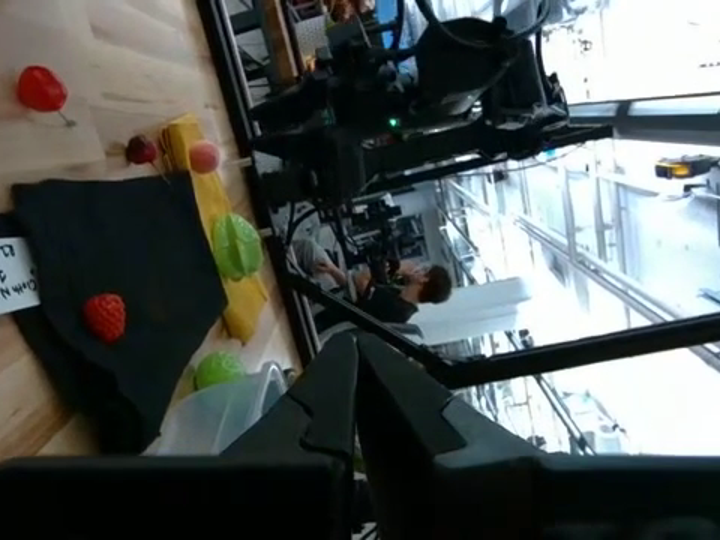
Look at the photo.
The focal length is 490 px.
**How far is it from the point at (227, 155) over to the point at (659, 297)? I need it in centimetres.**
323.7 centimetres

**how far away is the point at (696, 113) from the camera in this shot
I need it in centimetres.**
The camera is 228.9 centimetres from the point at (696, 113).

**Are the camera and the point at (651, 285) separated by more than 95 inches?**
yes

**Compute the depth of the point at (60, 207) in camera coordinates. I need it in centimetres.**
26.8 centimetres, roughly.

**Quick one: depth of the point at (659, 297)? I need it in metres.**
Estimated at 3.154 metres.

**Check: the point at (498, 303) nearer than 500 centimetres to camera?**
yes

